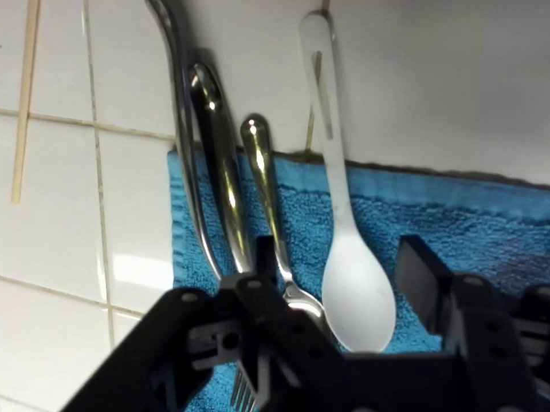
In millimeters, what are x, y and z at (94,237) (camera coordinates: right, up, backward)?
(-104, -18, -237)

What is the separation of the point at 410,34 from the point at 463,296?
0.100m

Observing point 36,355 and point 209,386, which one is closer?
point 209,386

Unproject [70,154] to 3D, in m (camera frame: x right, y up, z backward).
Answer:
(-0.110, 0.028, -0.223)

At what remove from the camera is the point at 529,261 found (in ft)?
0.573

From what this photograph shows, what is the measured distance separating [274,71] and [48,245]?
17.4 centimetres

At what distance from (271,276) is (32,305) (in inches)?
8.45

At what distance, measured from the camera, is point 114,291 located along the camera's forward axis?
24.7cm

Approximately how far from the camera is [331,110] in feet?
0.585

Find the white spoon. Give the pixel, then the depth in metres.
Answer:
(348, 246), 0.185 metres

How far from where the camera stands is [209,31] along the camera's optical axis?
18.1 cm

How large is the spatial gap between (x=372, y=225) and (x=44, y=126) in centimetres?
17.8

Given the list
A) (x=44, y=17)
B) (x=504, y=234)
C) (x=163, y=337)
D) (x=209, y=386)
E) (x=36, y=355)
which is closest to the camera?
(x=163, y=337)

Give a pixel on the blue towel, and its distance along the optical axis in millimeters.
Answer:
[466,223], 177 millimeters

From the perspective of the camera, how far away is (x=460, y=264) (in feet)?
0.601

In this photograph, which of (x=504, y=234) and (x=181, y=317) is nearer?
(x=181, y=317)

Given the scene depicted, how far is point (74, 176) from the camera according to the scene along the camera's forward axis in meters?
0.227

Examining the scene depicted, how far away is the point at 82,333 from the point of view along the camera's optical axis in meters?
0.267

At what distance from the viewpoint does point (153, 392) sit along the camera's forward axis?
3.33 inches
